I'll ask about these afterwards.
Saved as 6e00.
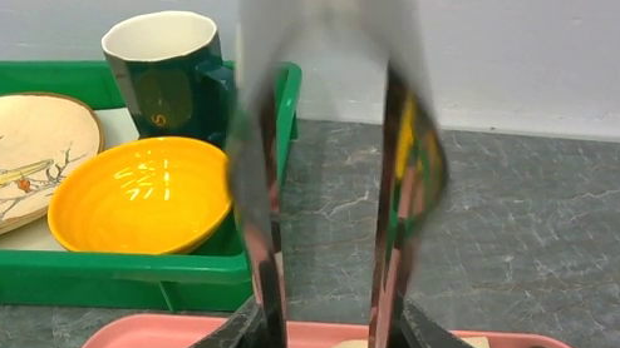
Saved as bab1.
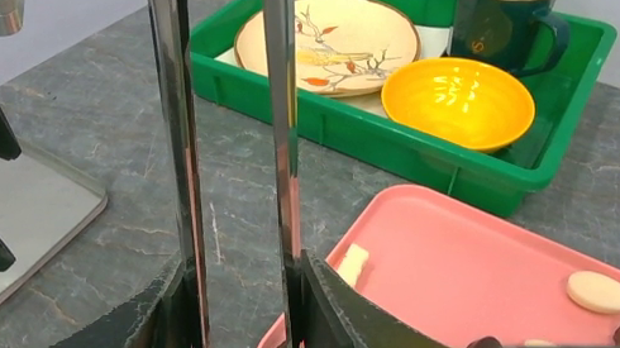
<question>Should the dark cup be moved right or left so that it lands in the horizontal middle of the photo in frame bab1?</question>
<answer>left</answer>
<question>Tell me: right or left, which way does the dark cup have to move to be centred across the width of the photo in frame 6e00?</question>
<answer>right</answer>
